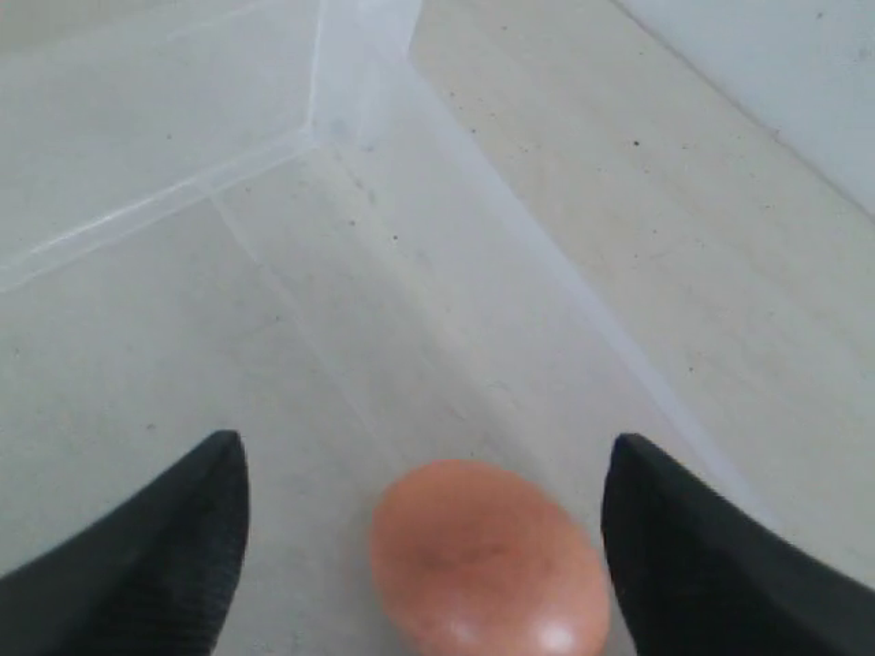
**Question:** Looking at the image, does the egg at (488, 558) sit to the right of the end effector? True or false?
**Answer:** True.

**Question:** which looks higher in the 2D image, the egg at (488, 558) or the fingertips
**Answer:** The fingertips.

